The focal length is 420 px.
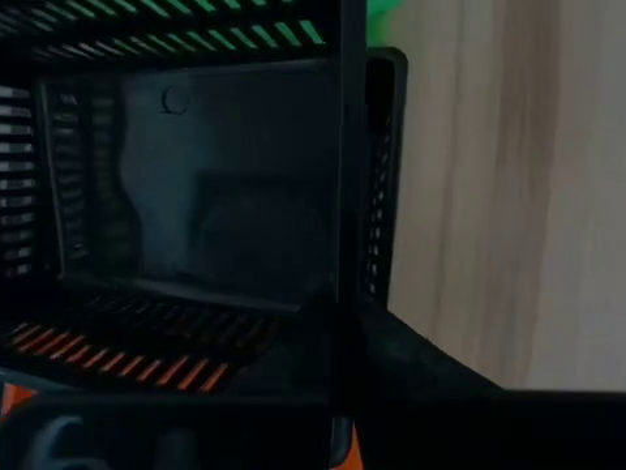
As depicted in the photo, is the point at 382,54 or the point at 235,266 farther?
the point at 235,266

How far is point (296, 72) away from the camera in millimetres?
167

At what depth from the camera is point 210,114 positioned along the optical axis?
0.179 meters

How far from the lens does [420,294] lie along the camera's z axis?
0.752 ft

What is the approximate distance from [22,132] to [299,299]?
5.92 inches

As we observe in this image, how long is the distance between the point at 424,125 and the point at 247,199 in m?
0.111

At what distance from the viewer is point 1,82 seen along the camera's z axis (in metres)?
0.186

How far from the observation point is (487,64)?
0.225 meters

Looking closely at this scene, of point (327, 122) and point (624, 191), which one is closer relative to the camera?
point (327, 122)

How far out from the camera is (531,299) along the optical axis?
8.56 inches

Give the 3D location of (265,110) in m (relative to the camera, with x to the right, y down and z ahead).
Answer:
(-0.020, -0.051, 0.173)

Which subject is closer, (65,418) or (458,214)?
(65,418)

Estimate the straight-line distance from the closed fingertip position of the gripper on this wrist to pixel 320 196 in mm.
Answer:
71

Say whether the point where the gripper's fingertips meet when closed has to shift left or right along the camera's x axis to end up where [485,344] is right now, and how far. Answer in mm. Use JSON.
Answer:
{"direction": "right", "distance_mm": 82}

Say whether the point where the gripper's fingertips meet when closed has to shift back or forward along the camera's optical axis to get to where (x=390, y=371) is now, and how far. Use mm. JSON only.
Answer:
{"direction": "back", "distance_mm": 43}

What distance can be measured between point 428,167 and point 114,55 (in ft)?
0.526

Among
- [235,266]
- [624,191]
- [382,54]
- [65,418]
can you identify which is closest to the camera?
[65,418]

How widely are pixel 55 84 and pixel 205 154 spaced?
84mm

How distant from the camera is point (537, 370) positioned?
216 millimetres

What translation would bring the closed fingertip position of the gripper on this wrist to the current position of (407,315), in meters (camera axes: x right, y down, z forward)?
(0.043, 0.023, 0.121)

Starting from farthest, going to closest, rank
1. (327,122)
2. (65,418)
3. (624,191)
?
(624,191) → (327,122) → (65,418)

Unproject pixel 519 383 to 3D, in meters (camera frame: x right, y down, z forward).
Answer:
(0.107, 0.077, 0.218)

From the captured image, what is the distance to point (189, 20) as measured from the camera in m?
0.148

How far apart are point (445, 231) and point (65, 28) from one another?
19.4 cm

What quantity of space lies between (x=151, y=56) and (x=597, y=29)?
216 millimetres

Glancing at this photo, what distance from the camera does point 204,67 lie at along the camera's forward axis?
0.583ft

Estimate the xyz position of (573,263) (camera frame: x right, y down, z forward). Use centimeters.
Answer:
(13.1, 1.4, 21.4)
